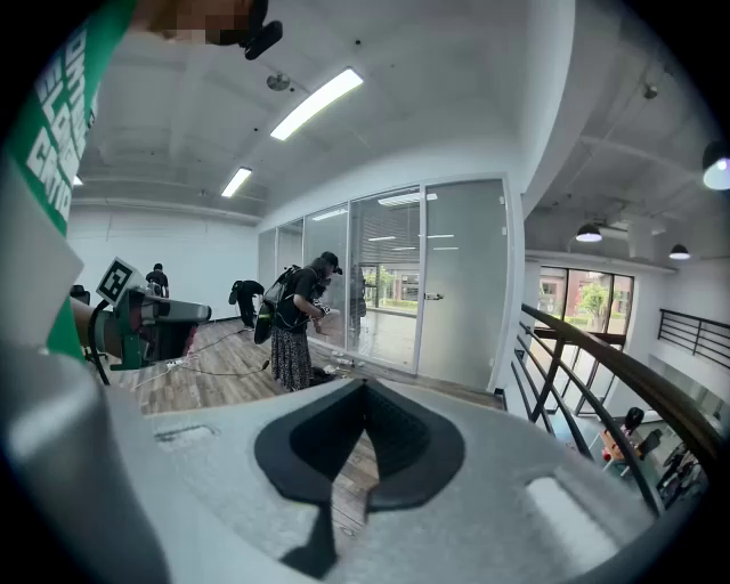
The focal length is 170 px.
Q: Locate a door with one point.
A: 462,285
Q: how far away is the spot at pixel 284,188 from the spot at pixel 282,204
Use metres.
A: 0.38 meters
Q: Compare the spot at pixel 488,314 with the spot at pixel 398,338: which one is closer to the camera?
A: The spot at pixel 488,314
